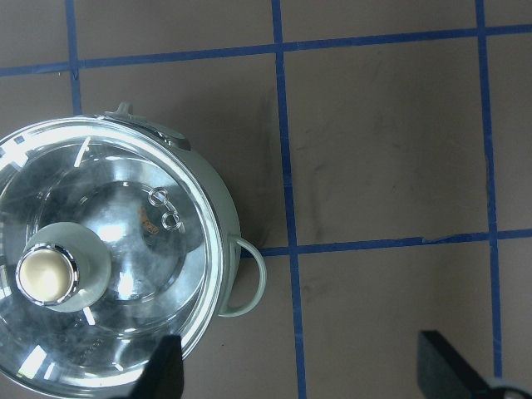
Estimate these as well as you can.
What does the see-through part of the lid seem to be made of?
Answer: Clear glass, by the look of it
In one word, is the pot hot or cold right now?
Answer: Unknown
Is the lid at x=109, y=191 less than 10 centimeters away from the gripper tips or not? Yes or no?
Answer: No.
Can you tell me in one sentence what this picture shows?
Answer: A pot with a clear lid and a pale round knob sits on a brownish-grey tiled surface with dark blue lines, with dark gripper tips at the bottom edge.
